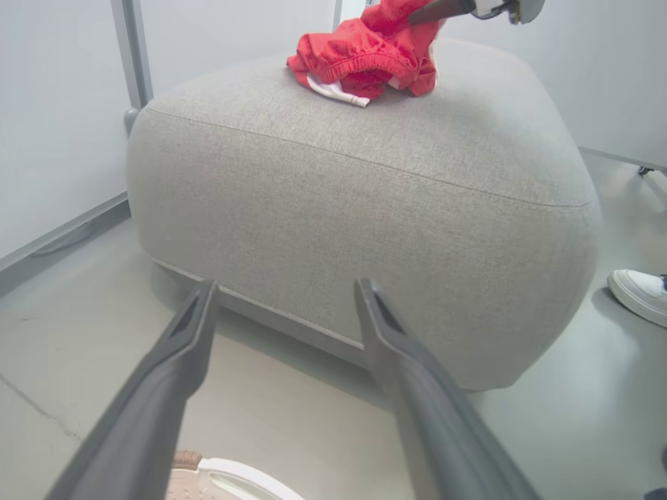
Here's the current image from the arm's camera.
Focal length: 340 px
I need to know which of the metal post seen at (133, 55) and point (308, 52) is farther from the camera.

the metal post seen at (133, 55)

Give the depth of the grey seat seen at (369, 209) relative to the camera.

32.8 centimetres

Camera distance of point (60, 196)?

56.7 centimetres

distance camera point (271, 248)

38.3 centimetres

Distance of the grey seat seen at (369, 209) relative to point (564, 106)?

127.5 centimetres

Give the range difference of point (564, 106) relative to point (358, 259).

89.8 centimetres

